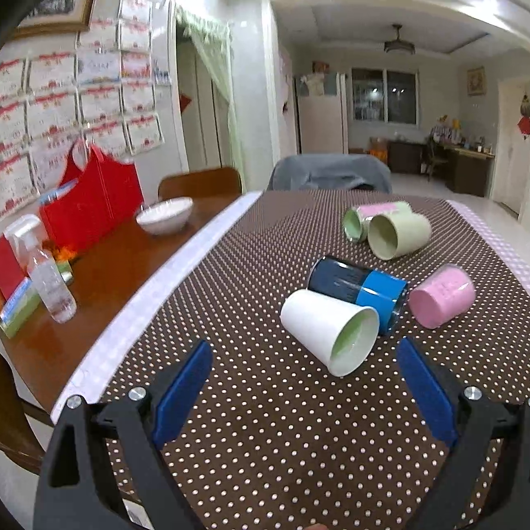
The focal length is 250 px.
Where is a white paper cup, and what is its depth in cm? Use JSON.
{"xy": [327, 339], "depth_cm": 21.7}
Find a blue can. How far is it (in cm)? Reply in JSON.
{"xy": [338, 278], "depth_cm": 31.4}
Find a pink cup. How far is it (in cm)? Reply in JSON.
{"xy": [447, 293], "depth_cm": 27.7}
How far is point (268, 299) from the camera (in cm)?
35.8
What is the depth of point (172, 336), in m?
0.299
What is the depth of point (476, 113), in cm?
290.2
